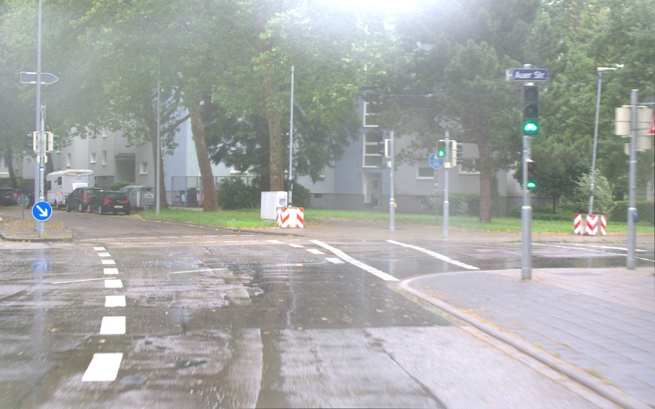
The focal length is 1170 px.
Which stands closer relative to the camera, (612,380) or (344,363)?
(612,380)

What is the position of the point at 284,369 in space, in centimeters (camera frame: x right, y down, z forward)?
(-34, 142, 982)

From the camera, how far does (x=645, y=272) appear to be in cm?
2051

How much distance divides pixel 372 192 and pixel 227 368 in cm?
7025

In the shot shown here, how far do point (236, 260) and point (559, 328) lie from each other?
11321 millimetres

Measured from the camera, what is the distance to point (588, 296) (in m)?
16.0

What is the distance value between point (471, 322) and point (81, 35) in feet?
127

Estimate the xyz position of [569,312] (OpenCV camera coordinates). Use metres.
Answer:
(2.89, 1.32, 13.84)

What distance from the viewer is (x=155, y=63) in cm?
4524

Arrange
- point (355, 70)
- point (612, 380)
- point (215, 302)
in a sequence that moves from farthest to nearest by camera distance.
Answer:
point (355, 70)
point (215, 302)
point (612, 380)

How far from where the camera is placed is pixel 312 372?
381 inches

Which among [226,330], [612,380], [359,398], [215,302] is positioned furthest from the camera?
[215,302]

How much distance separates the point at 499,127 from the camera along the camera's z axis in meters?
50.7

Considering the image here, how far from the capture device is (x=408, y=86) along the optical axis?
4829 cm

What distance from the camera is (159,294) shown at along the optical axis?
16662mm

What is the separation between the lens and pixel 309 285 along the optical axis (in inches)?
1693

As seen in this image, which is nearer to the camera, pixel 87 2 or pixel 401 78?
pixel 87 2

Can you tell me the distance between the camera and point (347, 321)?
511 inches

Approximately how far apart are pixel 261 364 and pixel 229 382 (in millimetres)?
1059

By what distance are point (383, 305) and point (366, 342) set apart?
139 inches

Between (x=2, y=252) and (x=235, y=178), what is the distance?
3860 cm

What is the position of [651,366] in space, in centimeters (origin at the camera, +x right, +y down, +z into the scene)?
(275, 139, 986)

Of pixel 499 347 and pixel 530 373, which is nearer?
pixel 530 373
